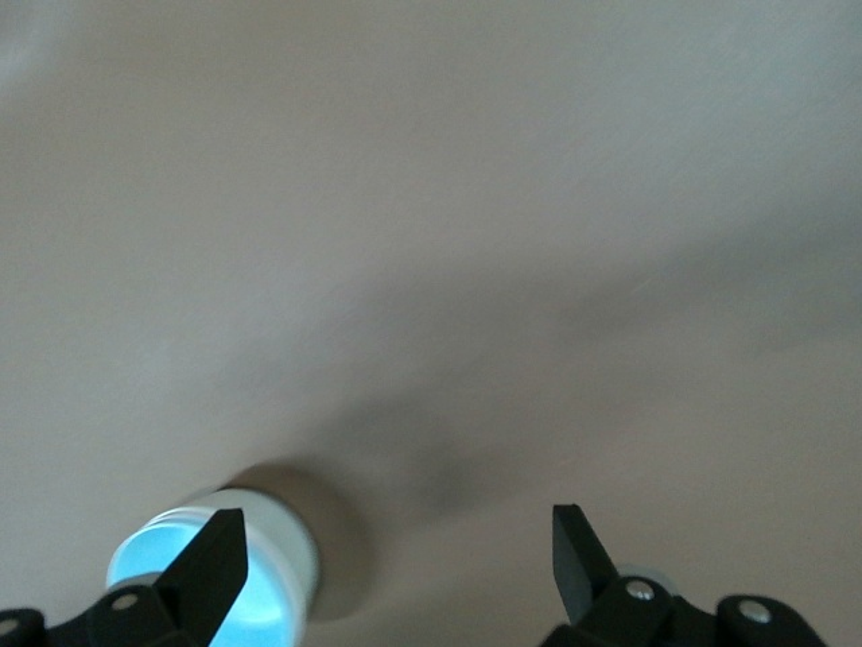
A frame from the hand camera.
- how far do I still have to push forward to be even with the white bowl at [292, 556]
I need it in cm. No need to be exact. Digits only.
= 13
- Before grasping the white bowl at [292, 556], what lateral and vertical alignment move is needed, in cm? No need to be exact. Digits only. Count right and up as positive.
= [-7, -9]
